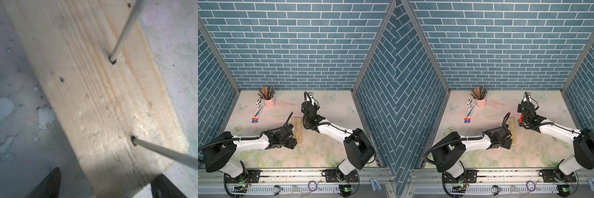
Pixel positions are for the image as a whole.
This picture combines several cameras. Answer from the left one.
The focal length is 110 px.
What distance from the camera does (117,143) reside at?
0.073 meters

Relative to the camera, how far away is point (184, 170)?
0.124m

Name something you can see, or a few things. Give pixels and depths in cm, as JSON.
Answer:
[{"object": "wooden board", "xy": [95, 86], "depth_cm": 7.8}]

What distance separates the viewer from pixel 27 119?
9.7cm

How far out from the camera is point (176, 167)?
122 mm

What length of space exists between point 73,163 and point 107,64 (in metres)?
0.086

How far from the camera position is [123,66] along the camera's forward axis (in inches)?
3.26

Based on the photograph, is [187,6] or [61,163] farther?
[187,6]

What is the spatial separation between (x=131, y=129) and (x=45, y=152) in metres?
0.077

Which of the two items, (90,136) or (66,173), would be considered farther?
(66,173)

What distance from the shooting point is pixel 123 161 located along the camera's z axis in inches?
2.81

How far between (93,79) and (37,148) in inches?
2.91

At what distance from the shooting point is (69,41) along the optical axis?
0.080 metres

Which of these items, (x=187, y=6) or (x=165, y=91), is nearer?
(x=165, y=91)

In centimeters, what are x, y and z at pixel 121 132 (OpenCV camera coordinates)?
(1.6, 2.2, 7.5)

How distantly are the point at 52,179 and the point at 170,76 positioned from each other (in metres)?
0.153

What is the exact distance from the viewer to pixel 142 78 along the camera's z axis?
0.276 feet

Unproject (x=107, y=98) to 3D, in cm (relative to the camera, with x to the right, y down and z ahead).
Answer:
(0.6, 0.0, 7.8)
